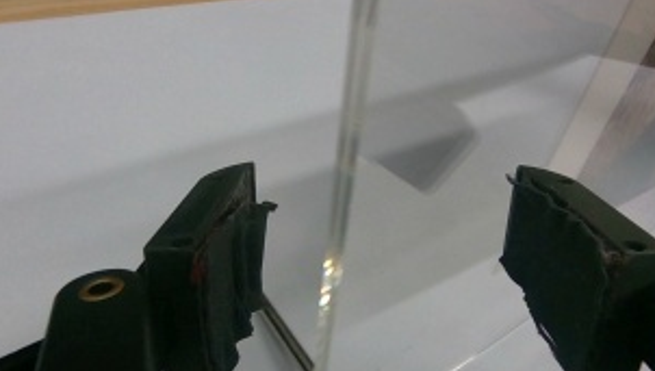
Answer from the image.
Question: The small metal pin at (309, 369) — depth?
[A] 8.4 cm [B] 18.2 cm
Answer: [B] 18.2 cm

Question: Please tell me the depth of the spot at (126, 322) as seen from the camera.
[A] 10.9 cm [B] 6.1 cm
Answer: [B] 6.1 cm

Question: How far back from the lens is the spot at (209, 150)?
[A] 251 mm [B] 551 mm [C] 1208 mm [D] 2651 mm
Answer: [A] 251 mm

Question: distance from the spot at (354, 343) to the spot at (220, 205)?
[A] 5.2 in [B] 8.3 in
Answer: [A] 5.2 in

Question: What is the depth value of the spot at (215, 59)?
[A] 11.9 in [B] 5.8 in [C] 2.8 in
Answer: [A] 11.9 in

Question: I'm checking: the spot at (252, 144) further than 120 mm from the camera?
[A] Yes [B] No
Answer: [A] Yes

